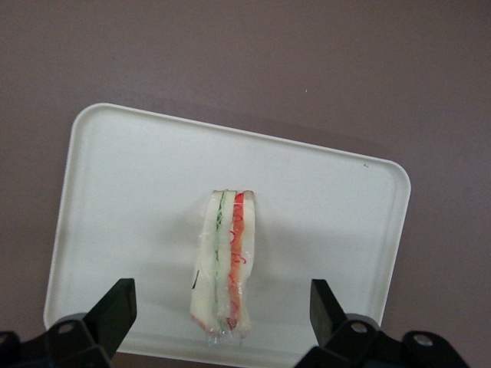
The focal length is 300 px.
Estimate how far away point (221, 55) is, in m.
0.322
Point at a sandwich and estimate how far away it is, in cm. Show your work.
Position in the image: (224, 264)
Endpoints: (195, 263), (253, 267)
Apparent size = √((253 − 195)² + (267 − 263)²) = 58 px
Physical size ≈ 6.2 cm
Distance from the camera = focal length × physical size / apparent size = 300 × 6.2 / 58 = 32.1 cm
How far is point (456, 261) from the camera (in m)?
0.362
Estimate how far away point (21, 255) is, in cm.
31.8
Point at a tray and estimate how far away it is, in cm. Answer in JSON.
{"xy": [123, 198], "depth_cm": 32.1}
